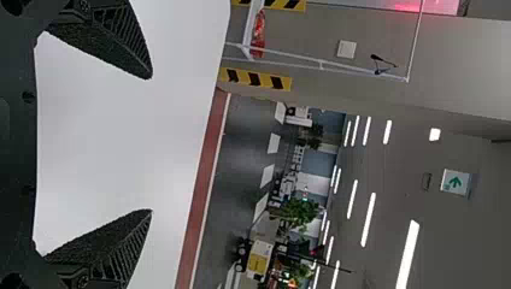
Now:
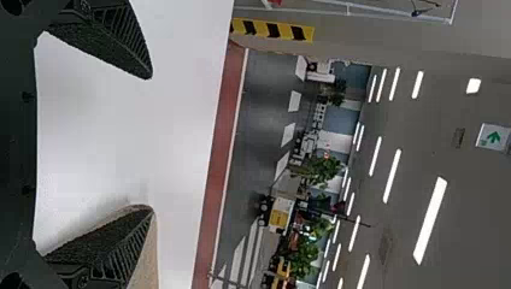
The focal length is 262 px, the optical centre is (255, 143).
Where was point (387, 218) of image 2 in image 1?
[365, 263]
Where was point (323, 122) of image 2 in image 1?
[302, 164]
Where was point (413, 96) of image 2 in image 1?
[384, 142]
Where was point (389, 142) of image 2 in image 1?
[365, 185]
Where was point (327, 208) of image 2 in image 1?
[306, 253]
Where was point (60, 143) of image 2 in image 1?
[74, 180]
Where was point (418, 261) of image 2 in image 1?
out of view
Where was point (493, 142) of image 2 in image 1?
[455, 187]
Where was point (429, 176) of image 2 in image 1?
[404, 219]
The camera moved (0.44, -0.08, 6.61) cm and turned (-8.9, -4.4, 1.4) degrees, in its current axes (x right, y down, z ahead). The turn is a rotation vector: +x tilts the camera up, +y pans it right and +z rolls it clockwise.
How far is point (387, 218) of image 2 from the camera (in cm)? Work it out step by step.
Match in image 1: (365, 263)
Lens distortion: small
With the camera's turn undone = (365, 263) rotated by (8.9, 4.4, -1.4) degrees = (385, 217)
Disparity in x = 385 − 387 = -2 px, too small to triangulate
Depth ≈ 561.5 cm
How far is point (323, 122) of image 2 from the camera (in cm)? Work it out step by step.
Match in image 1: (302, 164)
Lens distortion: small
With the camera's turn undone = (302, 164) rotated by (8.9, 4.4, -1.4) degrees = (323, 122)
Disparity in x = 323 − 323 = 0 px, too small to triangulate
Depth ≈ 1408.7 cm
